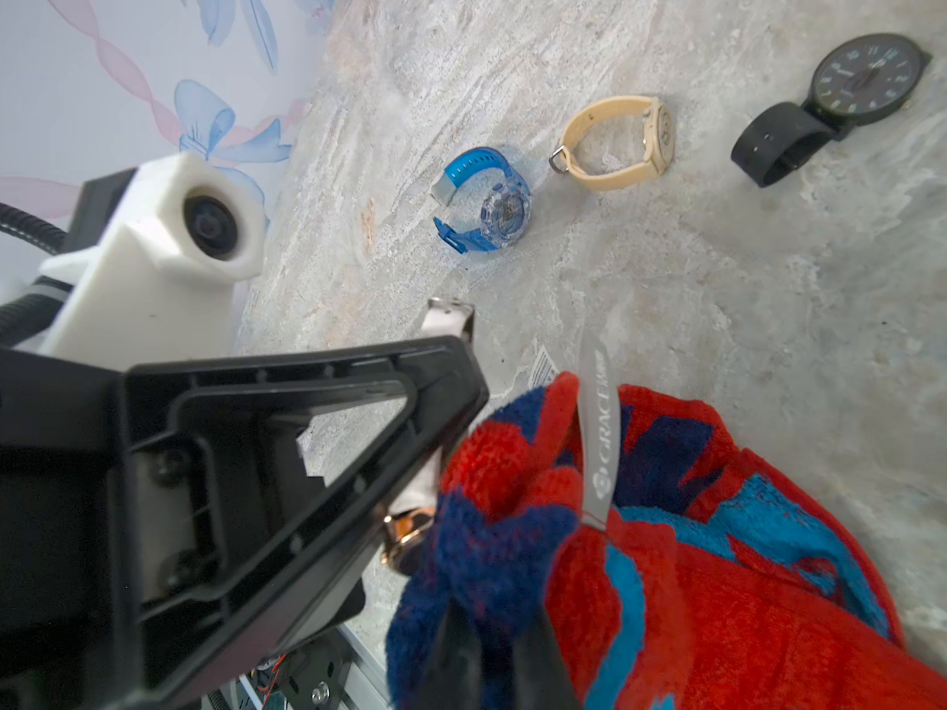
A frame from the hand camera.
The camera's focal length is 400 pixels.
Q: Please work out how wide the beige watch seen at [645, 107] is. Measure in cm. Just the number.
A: 8
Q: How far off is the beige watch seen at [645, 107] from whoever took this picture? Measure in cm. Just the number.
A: 24
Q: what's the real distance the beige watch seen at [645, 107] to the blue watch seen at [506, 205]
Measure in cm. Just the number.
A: 10
